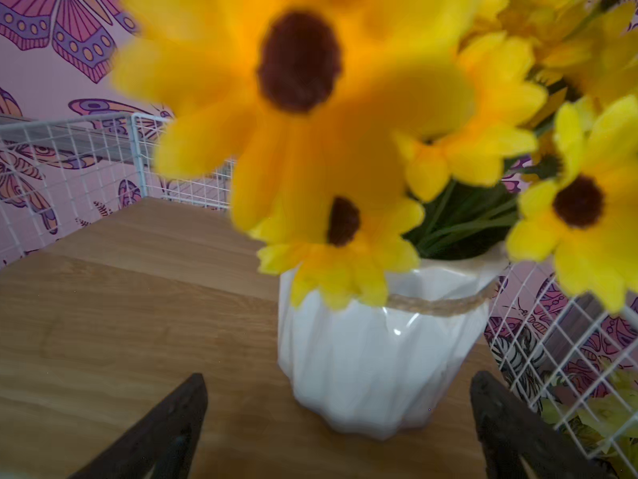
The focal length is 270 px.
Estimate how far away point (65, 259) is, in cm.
16.6
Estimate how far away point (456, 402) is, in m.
0.13
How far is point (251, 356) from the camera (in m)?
0.13
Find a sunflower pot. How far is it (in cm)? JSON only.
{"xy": [370, 363], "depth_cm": 9.1}
